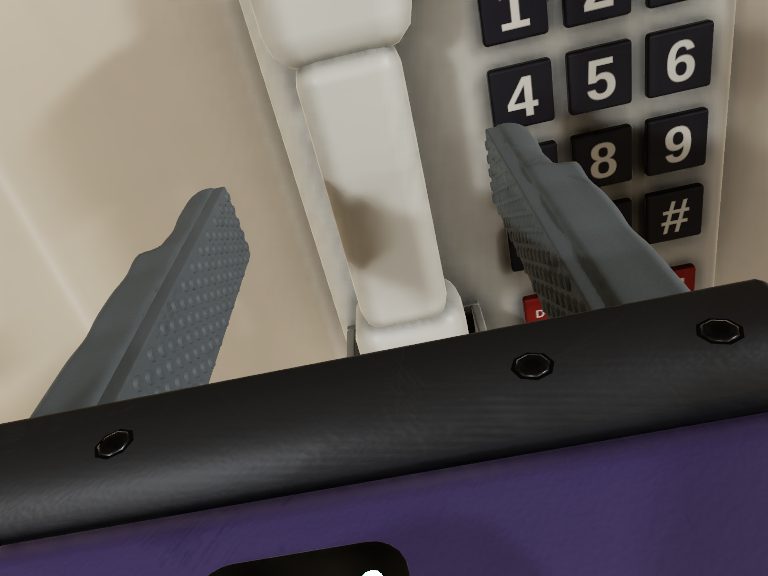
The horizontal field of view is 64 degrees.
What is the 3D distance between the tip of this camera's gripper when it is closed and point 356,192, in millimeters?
32

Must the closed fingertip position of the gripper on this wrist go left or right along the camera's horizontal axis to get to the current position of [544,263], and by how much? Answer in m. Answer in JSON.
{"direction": "right", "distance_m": 0.038}

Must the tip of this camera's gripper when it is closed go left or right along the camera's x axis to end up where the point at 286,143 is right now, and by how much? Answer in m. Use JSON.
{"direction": "left", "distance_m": 0.035}

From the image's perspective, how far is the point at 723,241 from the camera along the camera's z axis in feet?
1.090

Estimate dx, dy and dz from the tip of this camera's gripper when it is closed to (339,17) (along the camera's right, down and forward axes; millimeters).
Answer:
(-7, -53, 0)

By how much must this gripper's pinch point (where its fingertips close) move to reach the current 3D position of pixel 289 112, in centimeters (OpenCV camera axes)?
(-3.2, -4.3, 6.5)

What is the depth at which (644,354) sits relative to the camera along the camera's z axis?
0.067m

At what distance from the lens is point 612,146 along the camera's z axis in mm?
254

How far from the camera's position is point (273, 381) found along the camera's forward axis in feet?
0.253

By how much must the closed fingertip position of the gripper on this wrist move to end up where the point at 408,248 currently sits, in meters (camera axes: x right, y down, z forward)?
(0.016, 0.013, 0.043)

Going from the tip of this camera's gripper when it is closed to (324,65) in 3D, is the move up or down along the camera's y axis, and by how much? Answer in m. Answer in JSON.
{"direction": "up", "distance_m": 0.043}

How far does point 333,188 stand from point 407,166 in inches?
1.07

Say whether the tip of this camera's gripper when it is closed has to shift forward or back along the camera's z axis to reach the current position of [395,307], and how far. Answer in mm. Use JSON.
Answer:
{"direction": "forward", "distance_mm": 57}

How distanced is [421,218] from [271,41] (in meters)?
0.078

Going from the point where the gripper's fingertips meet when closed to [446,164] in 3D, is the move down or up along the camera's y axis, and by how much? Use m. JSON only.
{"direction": "up", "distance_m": 0.025}

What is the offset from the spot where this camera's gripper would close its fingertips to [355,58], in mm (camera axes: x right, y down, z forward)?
(-2, -45, 10)

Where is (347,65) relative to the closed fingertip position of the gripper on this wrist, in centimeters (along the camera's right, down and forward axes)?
(-0.5, -4.2, 1.0)

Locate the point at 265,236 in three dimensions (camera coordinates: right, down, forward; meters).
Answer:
(-0.062, -0.027, 0.321)

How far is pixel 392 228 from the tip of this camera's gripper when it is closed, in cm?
4.1

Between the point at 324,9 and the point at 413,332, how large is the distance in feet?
0.409
